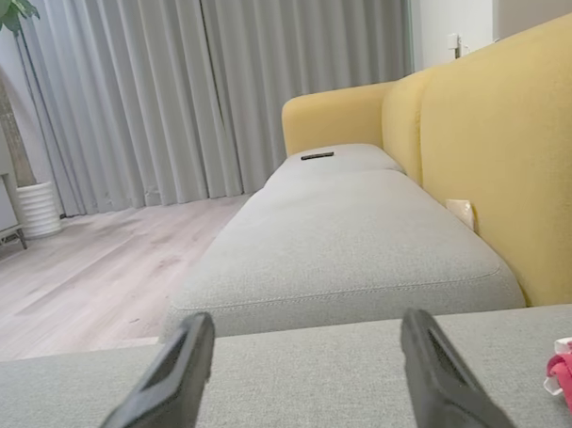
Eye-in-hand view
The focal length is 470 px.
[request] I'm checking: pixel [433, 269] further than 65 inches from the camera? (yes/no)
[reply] no
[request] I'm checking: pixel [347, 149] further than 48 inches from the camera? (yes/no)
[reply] yes
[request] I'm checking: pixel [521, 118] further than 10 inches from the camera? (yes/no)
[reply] yes
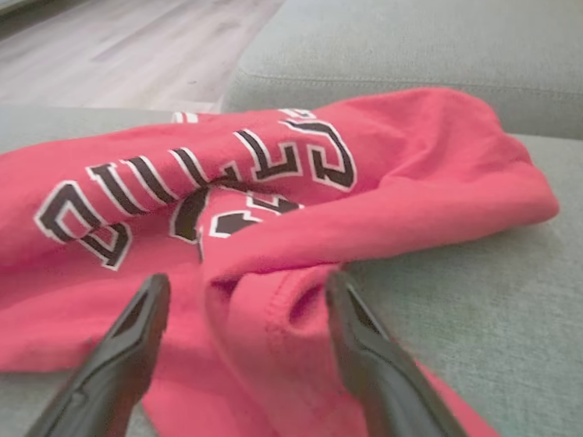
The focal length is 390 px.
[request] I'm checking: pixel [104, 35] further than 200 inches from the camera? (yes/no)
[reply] no
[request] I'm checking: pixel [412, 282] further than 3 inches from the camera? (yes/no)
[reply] yes
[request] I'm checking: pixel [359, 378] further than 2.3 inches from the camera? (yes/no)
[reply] yes
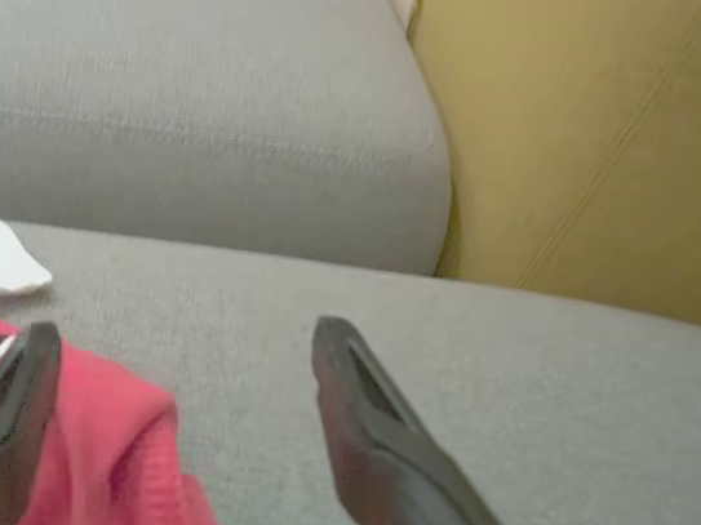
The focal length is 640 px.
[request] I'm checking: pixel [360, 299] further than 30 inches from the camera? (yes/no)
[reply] no
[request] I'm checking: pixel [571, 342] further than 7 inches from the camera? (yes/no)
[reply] yes
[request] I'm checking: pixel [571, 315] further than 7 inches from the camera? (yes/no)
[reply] yes
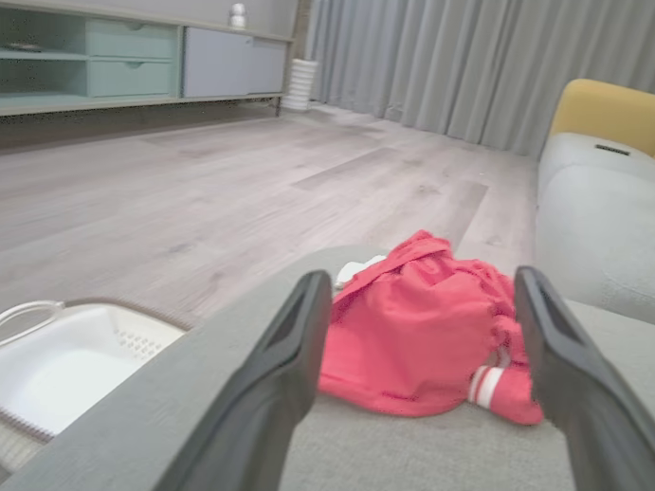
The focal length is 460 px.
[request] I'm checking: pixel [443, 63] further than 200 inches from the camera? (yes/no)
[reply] no
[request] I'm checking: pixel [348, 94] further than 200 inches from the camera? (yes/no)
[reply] no
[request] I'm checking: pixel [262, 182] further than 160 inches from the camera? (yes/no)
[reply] no
